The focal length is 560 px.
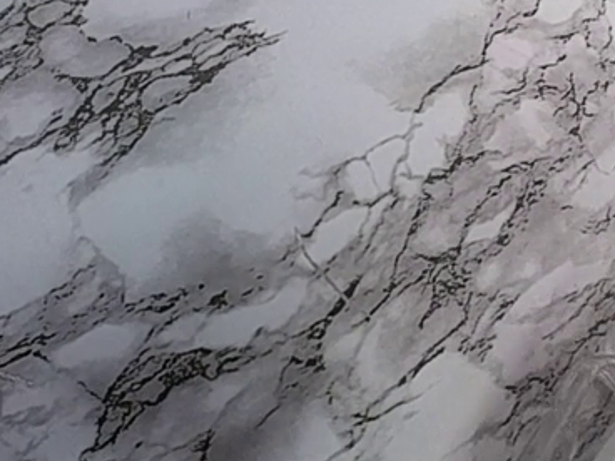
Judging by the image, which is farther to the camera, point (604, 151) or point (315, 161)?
point (604, 151)

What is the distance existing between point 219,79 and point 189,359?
0.249ft

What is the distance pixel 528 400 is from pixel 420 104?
0.095 metres

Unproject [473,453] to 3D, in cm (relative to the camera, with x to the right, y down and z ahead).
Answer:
(4.7, 6.2, 14.6)

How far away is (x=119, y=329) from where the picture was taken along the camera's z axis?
0.130 m

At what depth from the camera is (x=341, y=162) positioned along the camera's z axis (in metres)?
0.155

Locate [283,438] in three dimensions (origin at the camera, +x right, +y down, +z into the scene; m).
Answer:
(-0.006, 0.052, 0.134)

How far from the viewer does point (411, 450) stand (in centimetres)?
14.2

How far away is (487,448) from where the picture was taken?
147mm

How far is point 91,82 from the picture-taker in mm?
142

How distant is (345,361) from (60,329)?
0.072m

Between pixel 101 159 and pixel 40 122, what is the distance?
0.020 meters

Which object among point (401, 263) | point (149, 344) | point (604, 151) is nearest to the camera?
point (149, 344)

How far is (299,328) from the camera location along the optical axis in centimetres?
14.2

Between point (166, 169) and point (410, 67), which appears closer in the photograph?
point (166, 169)

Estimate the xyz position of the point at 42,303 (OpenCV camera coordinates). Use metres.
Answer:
(-0.065, 0.017, 0.127)

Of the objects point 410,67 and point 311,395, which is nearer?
point 311,395

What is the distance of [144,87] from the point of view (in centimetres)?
14.6

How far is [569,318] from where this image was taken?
16.4cm

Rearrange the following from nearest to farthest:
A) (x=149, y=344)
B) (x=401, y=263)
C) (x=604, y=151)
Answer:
(x=149, y=344), (x=401, y=263), (x=604, y=151)

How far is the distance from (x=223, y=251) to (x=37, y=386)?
0.058 m

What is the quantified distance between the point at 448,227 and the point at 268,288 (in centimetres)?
5.6

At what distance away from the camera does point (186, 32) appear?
0.153m
